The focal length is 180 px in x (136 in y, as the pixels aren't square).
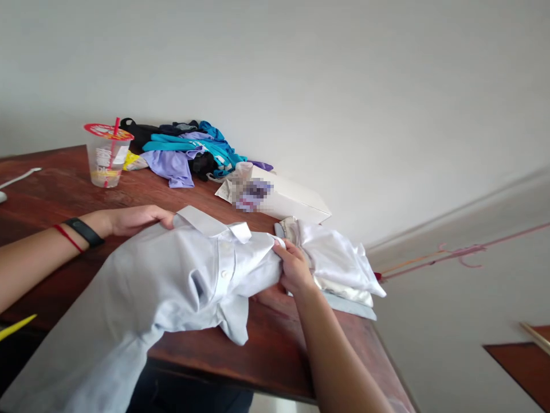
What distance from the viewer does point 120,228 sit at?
0.229m

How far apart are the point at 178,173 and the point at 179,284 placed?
1.625 feet

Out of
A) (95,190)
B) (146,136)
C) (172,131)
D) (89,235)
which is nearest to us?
(89,235)

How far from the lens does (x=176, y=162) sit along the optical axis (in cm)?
54.4

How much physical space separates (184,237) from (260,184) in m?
0.386

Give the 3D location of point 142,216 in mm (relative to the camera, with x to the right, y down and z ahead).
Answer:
(-201, 20, 233)

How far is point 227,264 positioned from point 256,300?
7.36 inches

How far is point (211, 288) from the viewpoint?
209 mm

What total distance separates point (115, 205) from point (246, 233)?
0.325 meters

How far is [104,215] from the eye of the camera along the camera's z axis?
212 mm

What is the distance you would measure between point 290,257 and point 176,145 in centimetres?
60.7

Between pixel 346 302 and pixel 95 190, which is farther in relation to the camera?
pixel 346 302

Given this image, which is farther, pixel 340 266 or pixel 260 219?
pixel 260 219

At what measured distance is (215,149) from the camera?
69.8 centimetres

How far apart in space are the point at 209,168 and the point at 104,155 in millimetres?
373

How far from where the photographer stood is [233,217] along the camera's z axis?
0.562 meters

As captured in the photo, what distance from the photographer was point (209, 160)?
636 millimetres

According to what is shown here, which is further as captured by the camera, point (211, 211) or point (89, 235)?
point (211, 211)

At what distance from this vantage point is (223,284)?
0.761 feet

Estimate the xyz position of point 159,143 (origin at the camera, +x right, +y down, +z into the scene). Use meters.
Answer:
(-0.408, -0.303, 0.552)

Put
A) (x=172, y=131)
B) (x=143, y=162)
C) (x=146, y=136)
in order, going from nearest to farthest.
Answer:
(x=143, y=162)
(x=146, y=136)
(x=172, y=131)

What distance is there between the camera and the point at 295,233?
596mm

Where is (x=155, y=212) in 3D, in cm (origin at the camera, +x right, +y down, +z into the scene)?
(-18.3, 1.2, 24.1)
